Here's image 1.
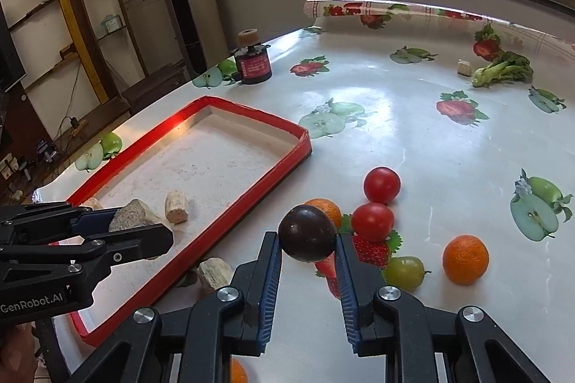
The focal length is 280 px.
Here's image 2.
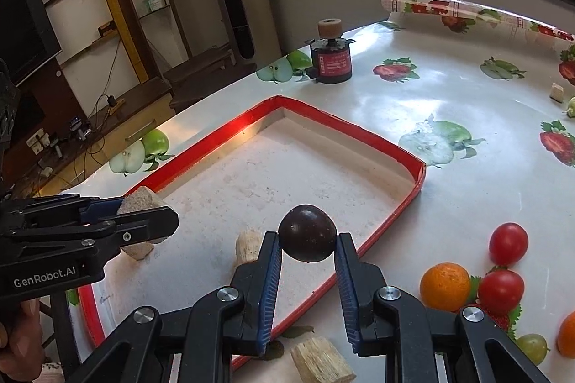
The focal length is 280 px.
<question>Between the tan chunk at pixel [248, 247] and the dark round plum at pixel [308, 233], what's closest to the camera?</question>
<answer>dark round plum</answer>
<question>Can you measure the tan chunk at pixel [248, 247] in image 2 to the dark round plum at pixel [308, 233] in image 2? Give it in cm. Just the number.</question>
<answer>9.9</answer>
